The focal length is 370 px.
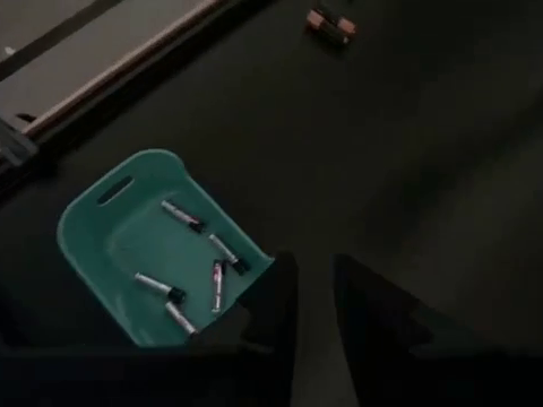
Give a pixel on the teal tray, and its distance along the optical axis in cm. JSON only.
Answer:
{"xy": [98, 244], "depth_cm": 29.8}

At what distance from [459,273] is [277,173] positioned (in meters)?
0.183

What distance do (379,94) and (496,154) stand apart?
127 millimetres

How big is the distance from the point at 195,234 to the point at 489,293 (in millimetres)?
258

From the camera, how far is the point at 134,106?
360 mm

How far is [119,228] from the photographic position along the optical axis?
0.311 meters

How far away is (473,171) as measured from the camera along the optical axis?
1.133ft

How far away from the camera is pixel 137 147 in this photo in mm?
346

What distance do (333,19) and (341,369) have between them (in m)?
0.339

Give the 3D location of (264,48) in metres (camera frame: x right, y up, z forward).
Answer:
(-0.008, 0.164, 0.386)

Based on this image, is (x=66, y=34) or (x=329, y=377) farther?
(x=66, y=34)

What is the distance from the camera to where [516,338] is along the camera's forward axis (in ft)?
0.978

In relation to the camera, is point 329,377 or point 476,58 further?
point 476,58

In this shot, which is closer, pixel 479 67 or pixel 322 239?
pixel 322 239

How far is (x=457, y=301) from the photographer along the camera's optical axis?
0.307 meters

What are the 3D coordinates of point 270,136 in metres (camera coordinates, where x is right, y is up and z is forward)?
(-0.001, 0.065, 0.353)

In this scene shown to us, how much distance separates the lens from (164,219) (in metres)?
0.318

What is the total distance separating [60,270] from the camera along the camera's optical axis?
308mm
